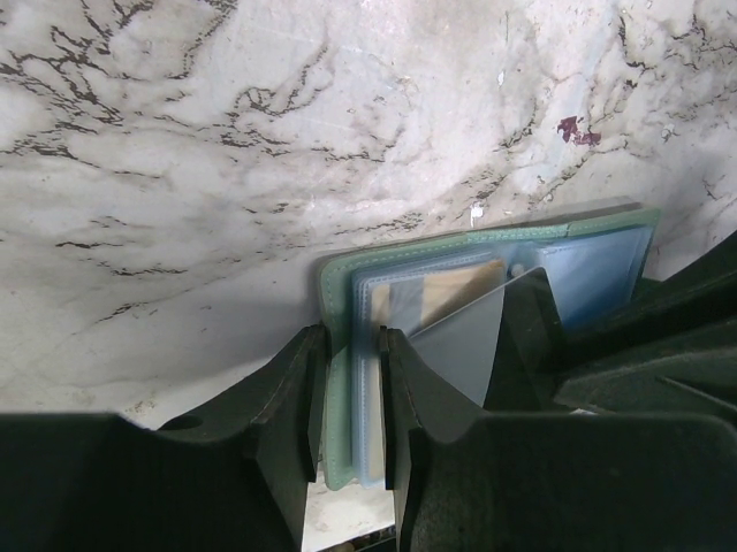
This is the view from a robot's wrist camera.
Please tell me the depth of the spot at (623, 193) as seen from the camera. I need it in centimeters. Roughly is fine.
About 20 cm
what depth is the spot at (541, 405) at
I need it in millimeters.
About 182 mm
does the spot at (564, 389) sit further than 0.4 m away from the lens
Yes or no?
No
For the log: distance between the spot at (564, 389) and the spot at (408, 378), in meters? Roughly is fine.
About 0.10 m
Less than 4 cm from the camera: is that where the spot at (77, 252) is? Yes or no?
No
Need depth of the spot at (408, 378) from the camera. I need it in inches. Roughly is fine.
About 4 in
